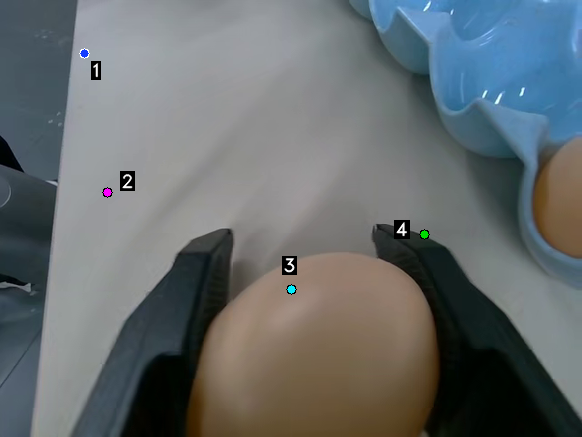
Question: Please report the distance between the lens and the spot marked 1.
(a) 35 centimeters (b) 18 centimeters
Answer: b

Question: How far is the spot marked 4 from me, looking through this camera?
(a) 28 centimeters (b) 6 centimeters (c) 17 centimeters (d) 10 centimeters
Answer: d

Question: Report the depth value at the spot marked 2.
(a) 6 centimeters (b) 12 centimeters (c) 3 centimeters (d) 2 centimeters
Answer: b

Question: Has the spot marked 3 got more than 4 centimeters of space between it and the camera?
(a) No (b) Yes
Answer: b

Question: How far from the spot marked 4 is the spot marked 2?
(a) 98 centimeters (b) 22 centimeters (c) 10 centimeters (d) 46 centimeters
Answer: c

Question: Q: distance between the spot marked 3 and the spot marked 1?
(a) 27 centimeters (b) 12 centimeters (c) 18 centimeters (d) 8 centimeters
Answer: c

